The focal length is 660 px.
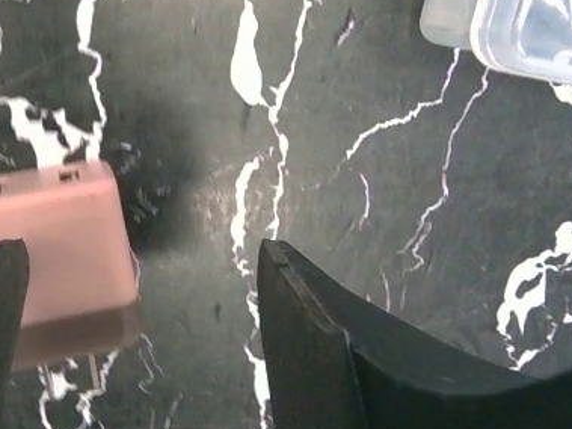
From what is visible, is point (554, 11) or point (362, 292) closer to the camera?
point (554, 11)

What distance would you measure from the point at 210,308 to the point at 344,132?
0.214 feet

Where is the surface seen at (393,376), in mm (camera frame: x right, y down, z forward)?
(11, 17, 73)

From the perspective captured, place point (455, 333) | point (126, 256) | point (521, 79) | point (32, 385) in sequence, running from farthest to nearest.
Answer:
1. point (455, 333)
2. point (521, 79)
3. point (32, 385)
4. point (126, 256)

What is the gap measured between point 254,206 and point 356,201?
3.2cm

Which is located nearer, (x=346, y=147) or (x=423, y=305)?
(x=346, y=147)

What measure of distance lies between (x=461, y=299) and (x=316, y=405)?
147 mm

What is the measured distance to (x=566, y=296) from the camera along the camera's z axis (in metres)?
0.24

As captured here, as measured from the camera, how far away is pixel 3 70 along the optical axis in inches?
6.08

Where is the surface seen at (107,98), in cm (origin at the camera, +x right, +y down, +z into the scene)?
(-4.7, -3.0, 16.6)

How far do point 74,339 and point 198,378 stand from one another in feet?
0.19

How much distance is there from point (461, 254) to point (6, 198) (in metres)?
0.14

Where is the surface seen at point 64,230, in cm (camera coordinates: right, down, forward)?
(-5.1, 0.4, 14.5)

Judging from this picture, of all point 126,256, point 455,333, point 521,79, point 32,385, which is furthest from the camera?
point 455,333

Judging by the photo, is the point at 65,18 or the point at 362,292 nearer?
the point at 65,18

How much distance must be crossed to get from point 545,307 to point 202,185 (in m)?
0.13

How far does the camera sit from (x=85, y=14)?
6.18 inches

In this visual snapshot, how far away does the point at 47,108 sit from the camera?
16.1cm

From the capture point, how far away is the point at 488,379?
0.07m

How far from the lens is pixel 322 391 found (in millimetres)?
88

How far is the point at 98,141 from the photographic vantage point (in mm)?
169

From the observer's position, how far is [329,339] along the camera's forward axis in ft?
0.29

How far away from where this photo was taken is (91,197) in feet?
0.48
